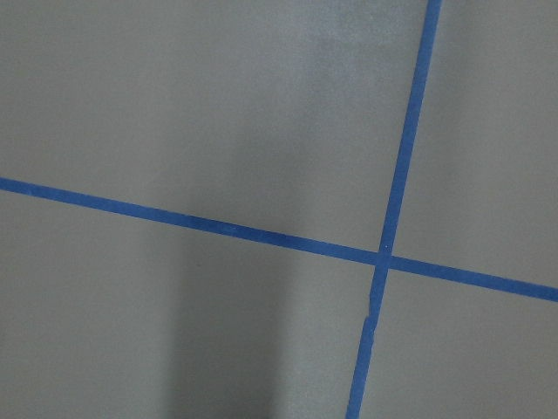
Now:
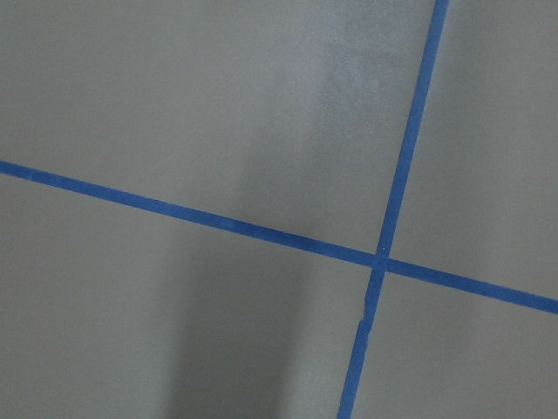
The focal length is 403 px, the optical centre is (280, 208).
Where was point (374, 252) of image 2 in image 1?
[377, 250]
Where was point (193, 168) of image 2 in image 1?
[192, 174]
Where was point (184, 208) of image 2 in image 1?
[185, 215]
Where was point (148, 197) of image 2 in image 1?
[149, 207]
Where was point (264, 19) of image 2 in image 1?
[254, 16]
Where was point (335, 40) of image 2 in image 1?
[328, 35]
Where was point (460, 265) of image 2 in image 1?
[462, 259]
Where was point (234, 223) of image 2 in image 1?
[236, 228]
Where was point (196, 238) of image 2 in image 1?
[200, 245]
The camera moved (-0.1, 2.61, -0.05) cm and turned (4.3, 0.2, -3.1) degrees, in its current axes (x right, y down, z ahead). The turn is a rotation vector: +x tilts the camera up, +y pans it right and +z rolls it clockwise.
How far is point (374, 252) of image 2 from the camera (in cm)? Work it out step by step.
Match in image 1: (377, 250)
Lens distortion: small
Corrected for the turn = (377, 250) rotated by (-4.3, -0.2, 3.1) degrees = (373, 286)
Disparity in y = 286 - 252 = 34 px
Pixels from centre = 286 - 208 = 78 px
Depth = (focal length * move down - pixels from centre * move ahead) / disparity = (403 * 2.61 - 78 * (-0.05)) / 34 = (1051.83 - (-3.9)) / 34 = 1055.73 / 34 = 31.1 cm
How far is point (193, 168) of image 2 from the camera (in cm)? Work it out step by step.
Match in image 1: (192, 174)
Lens distortion: small
Corrected for the turn = (192, 174) rotated by (-4.3, -0.2, 3.1) degrees = (192, 200)
Disparity in y = 200 - 168 = 32 px
Pixels from centre = 200 - 208 = -8 px
Depth = (focal length * move down - pixels from centre * move ahead) / disparity = (403 * 2.61 - (-8) * (-0.05)) / 32 = (1051.83 - 0.4) / 32 = 1051.43 / 32 = 32.9 cm
